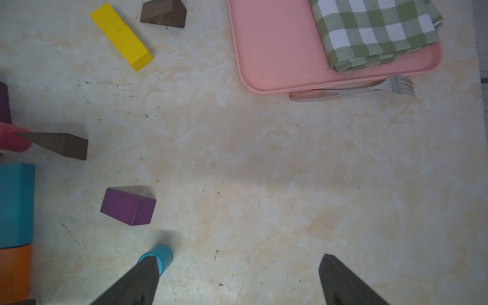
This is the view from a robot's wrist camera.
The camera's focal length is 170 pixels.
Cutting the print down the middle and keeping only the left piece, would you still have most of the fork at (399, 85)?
no

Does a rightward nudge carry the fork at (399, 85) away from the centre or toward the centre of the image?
away from the centre

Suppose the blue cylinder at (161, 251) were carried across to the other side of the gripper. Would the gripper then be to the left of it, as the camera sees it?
yes

